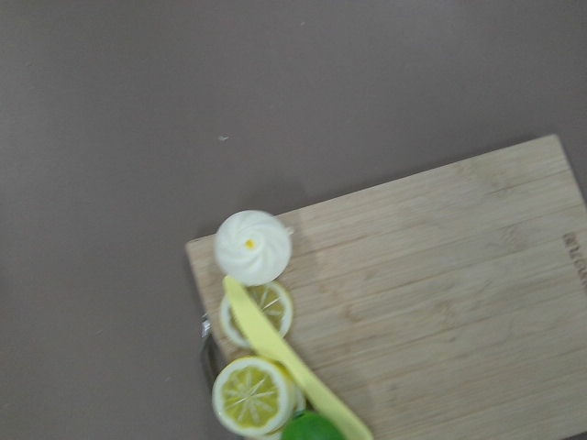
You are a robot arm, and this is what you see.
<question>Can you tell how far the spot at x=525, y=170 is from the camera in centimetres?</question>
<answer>36.1</answer>
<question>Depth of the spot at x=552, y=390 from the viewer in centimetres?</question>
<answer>33.9</answer>
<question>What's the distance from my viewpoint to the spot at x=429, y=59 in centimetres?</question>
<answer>38.7</answer>
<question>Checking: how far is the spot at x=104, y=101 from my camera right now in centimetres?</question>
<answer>38.4</answer>
